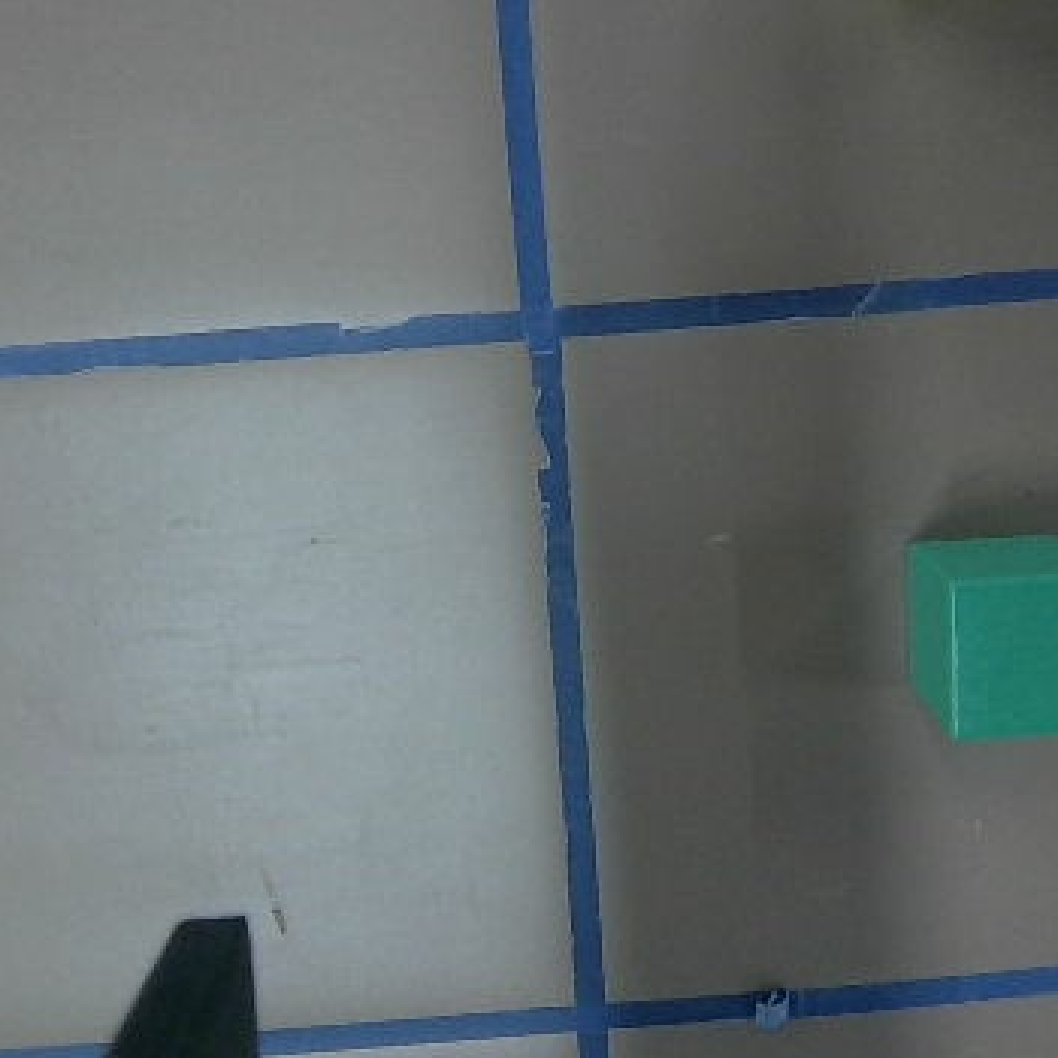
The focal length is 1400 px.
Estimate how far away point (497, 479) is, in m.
0.451
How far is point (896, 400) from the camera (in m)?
0.450
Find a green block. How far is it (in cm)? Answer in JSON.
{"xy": [1014, 615], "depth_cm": 41.1}
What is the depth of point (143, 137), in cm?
43.0
